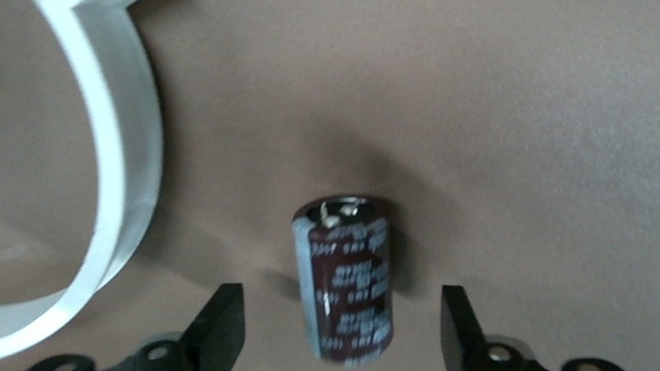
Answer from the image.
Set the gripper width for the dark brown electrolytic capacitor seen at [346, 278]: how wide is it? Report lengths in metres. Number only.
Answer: 0.028
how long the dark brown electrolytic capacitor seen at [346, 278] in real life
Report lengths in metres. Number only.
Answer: 0.053
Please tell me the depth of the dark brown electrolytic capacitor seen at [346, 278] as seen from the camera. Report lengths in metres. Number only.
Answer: 0.135
